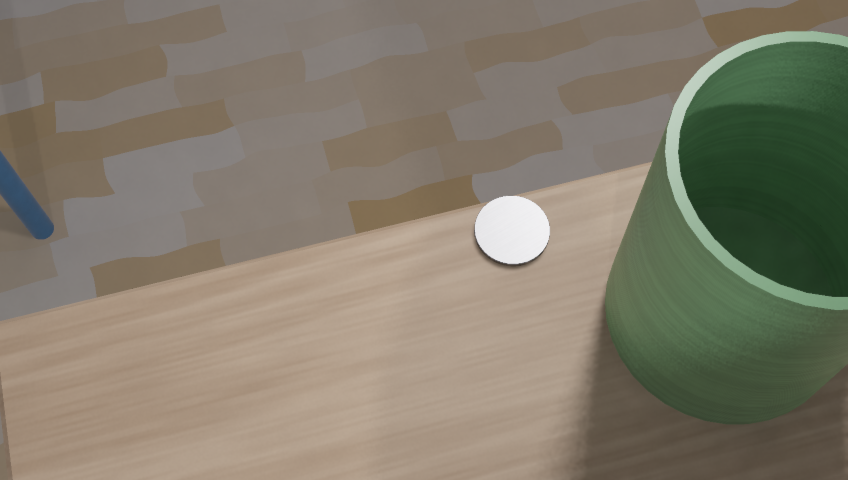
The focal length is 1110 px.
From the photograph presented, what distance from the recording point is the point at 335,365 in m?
0.34

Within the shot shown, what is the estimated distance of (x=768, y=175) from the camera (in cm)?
33.4

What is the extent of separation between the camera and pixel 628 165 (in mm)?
1368

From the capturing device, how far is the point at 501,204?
36.0cm

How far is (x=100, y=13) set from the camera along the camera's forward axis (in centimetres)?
146.3

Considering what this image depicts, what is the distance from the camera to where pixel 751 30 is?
145.0cm

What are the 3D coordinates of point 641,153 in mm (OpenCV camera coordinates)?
(269, -107, 1375)

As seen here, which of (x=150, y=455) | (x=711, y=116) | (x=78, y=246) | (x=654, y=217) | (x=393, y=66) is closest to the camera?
(x=654, y=217)

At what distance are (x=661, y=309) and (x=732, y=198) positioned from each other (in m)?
0.08

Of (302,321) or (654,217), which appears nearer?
(654,217)

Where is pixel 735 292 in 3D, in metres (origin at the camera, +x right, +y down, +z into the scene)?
(0.071, 0.012, 0.254)

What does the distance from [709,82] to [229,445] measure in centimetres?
17.2

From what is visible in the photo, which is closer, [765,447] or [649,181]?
[649,181]

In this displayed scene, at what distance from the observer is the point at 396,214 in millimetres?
1342

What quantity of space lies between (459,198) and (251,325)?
3.322ft

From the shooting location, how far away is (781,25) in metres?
1.45

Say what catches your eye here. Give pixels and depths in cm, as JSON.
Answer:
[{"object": "coin", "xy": [512, 230], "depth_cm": 35.6}]

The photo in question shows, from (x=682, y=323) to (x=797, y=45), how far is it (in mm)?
75
